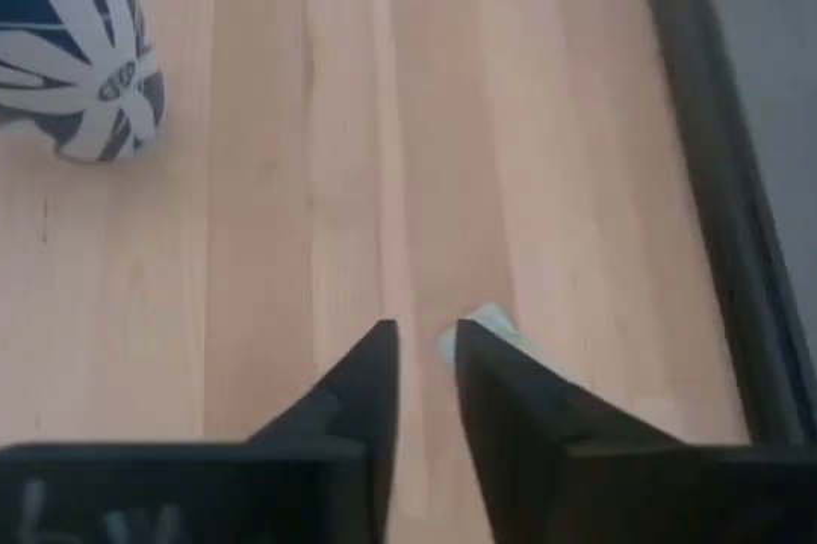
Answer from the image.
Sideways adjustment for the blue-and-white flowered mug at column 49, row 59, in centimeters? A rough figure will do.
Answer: 12 centimeters to the left
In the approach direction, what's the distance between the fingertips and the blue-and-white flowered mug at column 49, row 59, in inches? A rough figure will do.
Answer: about 3 inches
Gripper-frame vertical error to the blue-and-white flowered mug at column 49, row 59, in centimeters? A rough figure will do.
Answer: 7 centimeters up
